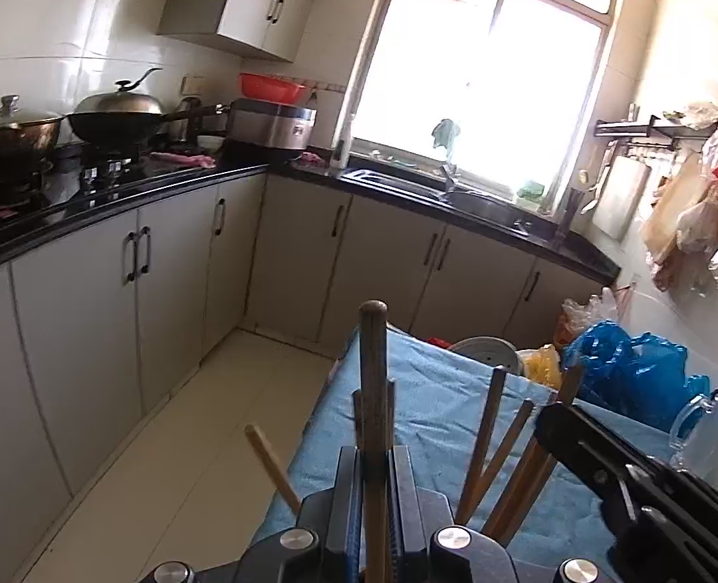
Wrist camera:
Can you tell how far the kitchen cabinets near (112,305) is from the camera?
About 34.6 inches.
Give me the range from the camera to the blue cloth near (446,392).
Maybe 21.6 inches.
At what distance from the camera does point (506,81) appear?
Roughly 71.0 inches from the viewpoint.
how far the blue cloth near (446,392) from the kitchen cabinets near (112,305)
32.0 inches
How far does point (668,377) lie from the point of view of this shot?
Close to 27.0 inches.
How far back from point (469,511) is point (377,257) along the optical axis?
Around 55.9 inches, I think.
Where along the depth axis is point (656,424), counting from the camera?
About 26.9 inches from the camera.
What distance is point (176,473) from the camera at?
Estimated at 41.4 inches.
